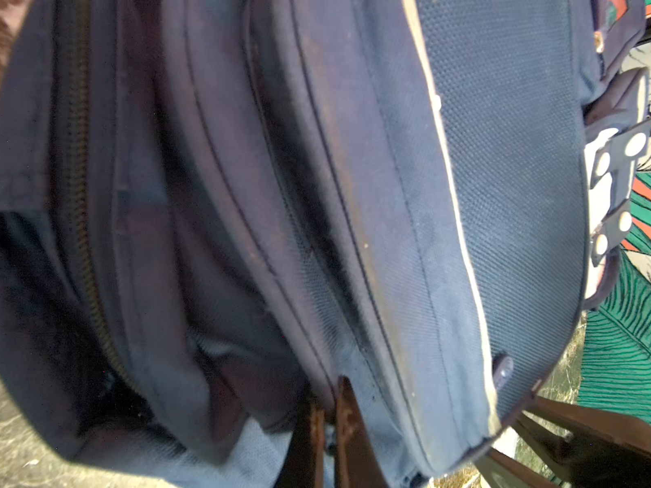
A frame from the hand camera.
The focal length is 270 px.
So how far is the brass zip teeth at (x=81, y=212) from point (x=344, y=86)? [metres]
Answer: About 0.066 meters, straight-line.
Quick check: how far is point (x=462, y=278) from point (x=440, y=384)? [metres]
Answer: roughly 0.037 meters
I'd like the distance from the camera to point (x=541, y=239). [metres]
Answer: Somewhere near 0.134 meters.
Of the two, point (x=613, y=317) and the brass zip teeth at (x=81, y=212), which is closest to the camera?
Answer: The brass zip teeth at (x=81, y=212) is in front.
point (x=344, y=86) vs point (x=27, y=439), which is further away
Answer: Point (x=27, y=439) sits farther back.
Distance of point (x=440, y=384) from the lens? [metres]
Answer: About 0.100 meters.
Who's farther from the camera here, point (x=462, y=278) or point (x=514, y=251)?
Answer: Point (x=514, y=251) sits farther back.
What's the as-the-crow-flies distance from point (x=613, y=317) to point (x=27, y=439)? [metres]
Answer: That's roughly 0.814 meters.
